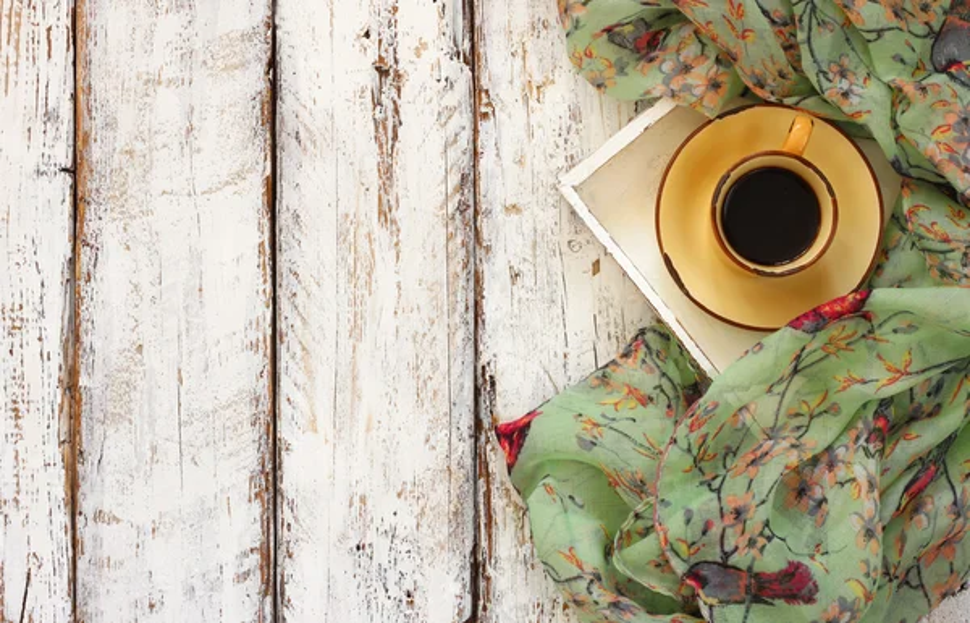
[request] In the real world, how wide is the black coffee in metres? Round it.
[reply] about 0.06 m
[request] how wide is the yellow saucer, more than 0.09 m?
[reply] yes
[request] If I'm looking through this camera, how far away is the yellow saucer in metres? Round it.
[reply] about 1.00 m
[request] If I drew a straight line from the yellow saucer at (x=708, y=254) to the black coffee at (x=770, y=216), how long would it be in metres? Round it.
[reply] about 0.05 m
